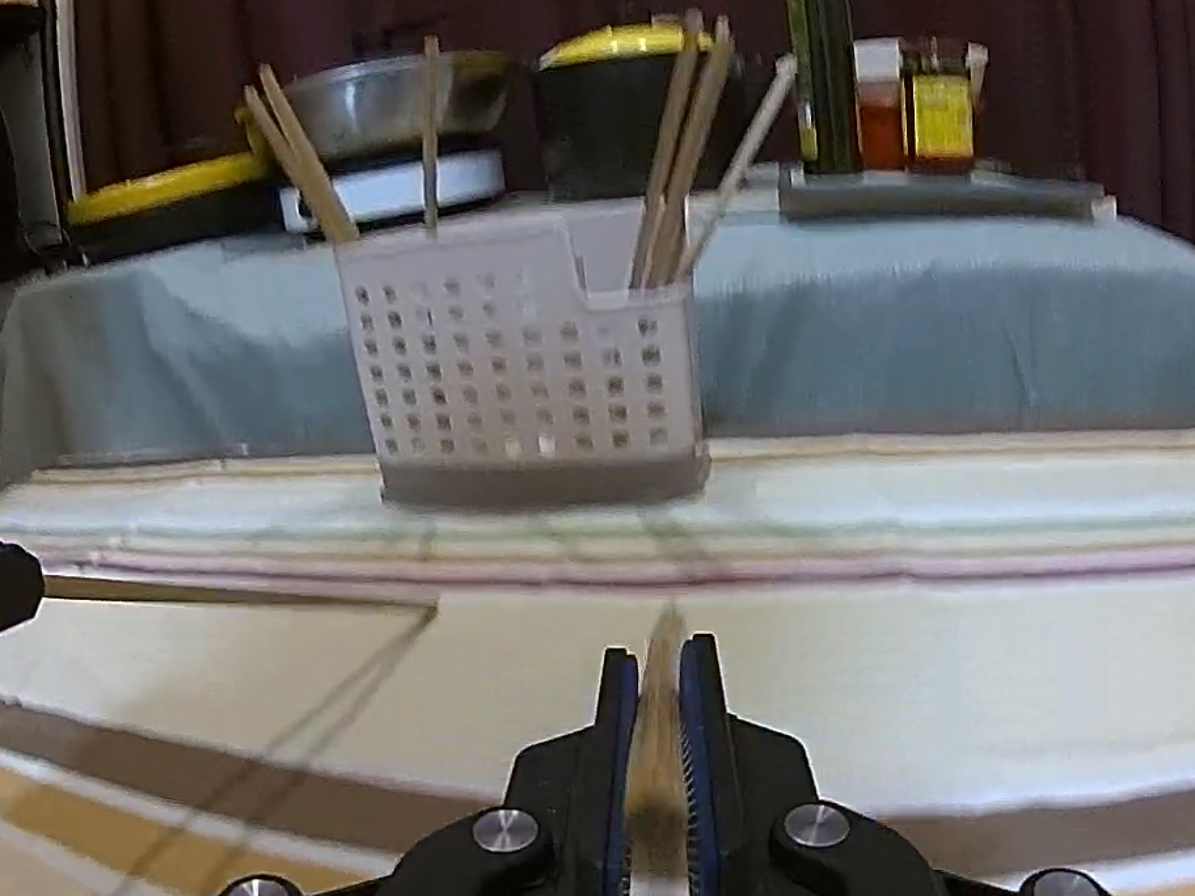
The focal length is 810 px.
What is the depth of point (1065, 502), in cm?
36.2
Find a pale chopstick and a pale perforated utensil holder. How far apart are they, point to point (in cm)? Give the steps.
Pale chopstick: pixel (649, 232), depth ≈ 35.3 cm
Pale perforated utensil holder: pixel (518, 380), depth ≈ 39.9 cm
Offset across the image ≈ 9.1 cm
Depth offset = 39.9 - 35.3 = 4.6 cm
Distance = √(offset across the image² + depth offset²) = √(9.1² + 4.6²) = 10.2 cm
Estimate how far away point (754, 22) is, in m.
0.97
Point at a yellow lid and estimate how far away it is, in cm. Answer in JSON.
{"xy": [176, 185], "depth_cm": 74.1}
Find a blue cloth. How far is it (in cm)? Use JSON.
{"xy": [911, 321], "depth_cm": 56.5}
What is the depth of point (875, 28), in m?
0.95
